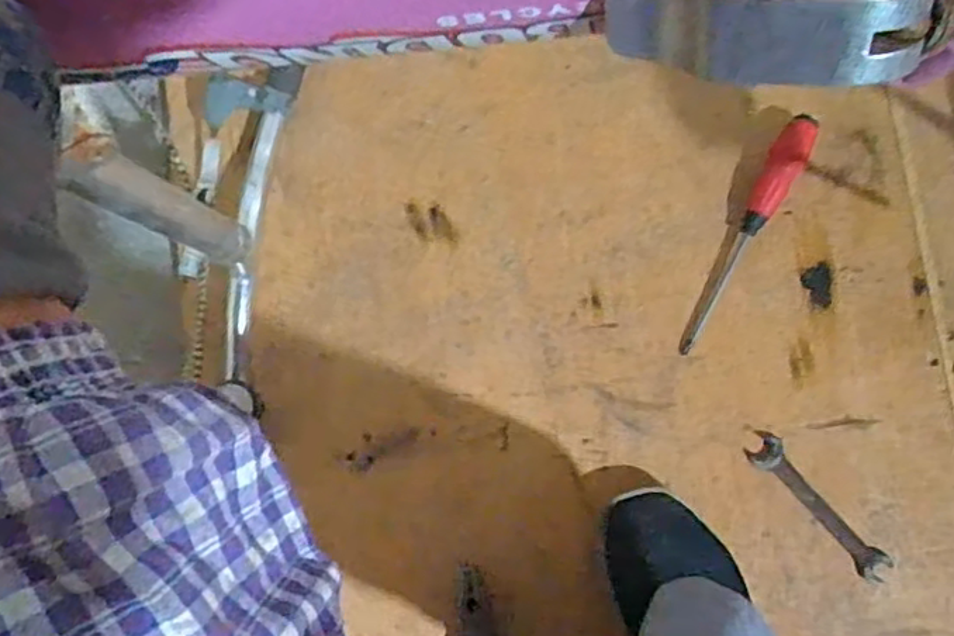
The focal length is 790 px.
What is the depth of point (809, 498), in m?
0.646
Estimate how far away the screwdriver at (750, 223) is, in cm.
67.0
